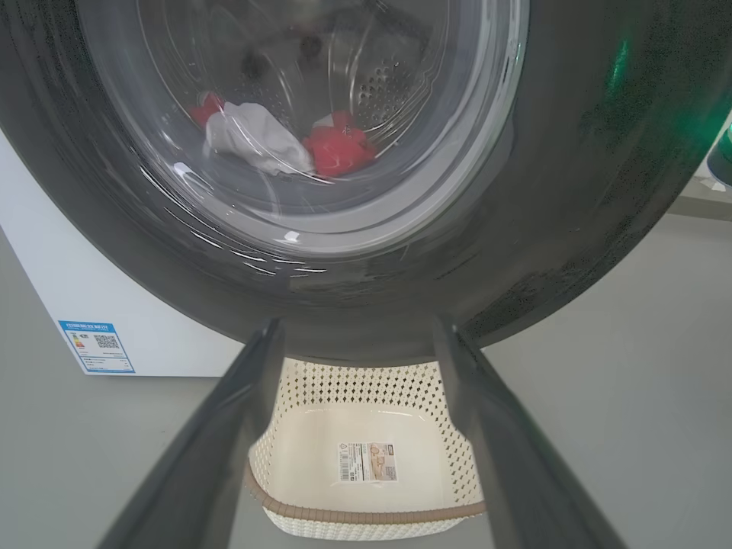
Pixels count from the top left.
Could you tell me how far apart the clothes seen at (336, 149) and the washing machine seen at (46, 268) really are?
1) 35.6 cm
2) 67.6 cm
1)

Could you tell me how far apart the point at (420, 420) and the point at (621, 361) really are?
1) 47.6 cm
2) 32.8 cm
1)

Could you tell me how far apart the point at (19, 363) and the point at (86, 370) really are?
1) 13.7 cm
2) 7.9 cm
1)

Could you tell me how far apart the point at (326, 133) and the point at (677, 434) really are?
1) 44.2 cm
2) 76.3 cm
2)

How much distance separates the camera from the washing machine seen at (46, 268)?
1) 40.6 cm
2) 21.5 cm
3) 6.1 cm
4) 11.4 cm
1)

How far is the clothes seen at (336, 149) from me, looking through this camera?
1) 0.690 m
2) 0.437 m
2)

